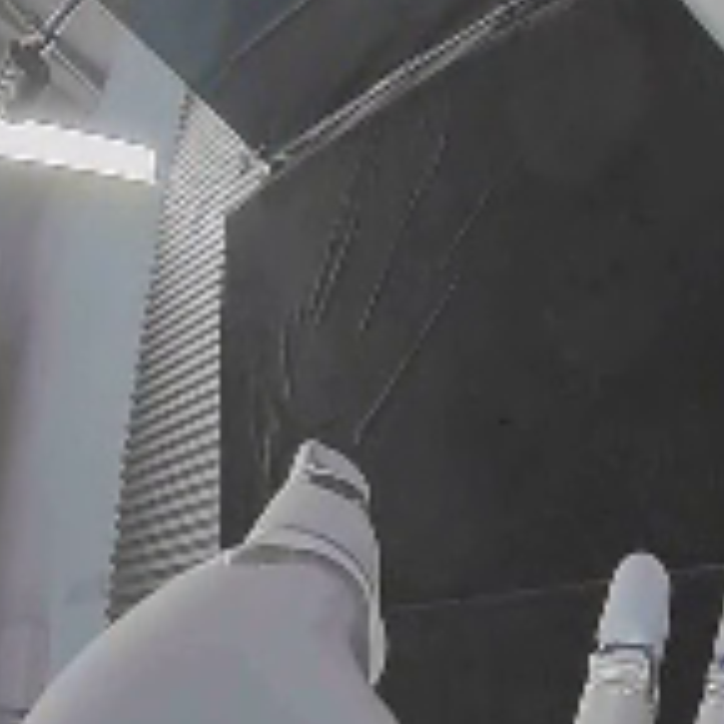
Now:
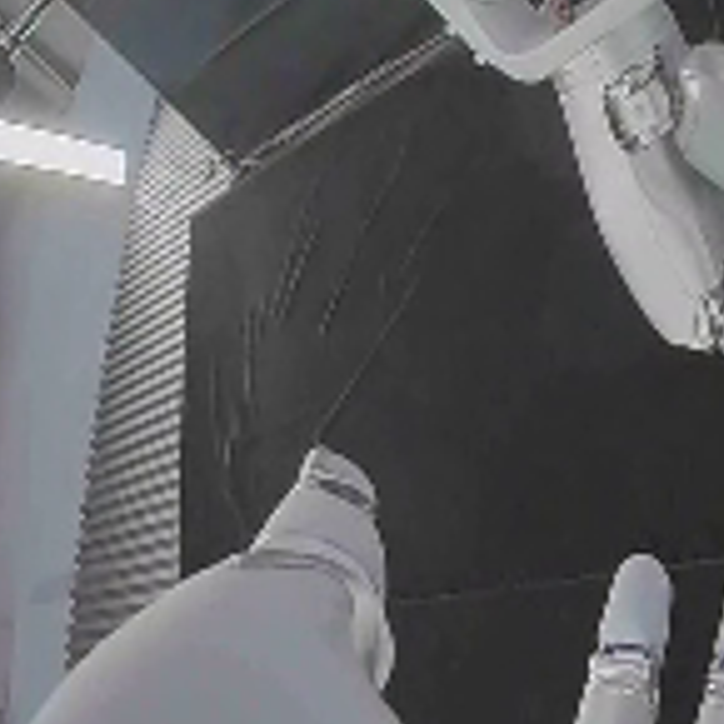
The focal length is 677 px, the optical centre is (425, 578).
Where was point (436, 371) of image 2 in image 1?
[482, 368]
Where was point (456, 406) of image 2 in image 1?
[503, 404]
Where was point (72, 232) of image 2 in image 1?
[102, 231]
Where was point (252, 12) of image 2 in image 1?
[285, 5]
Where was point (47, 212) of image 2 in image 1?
[77, 211]
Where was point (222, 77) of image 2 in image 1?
[254, 71]
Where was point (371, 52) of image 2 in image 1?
[407, 41]
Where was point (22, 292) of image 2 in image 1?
[53, 292]
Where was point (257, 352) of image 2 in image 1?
[295, 349]
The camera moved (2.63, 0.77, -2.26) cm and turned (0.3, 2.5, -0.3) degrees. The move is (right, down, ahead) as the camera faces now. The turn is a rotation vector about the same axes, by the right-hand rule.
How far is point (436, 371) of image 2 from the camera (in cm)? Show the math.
Match in image 1: (482, 368)
Lens distortion: too large to triangulate
Depth ≈ 107.8 cm
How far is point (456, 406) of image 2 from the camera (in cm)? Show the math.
Match in image 1: (503, 404)
Lens distortion: too large to triangulate
Depth ≈ 105.0 cm
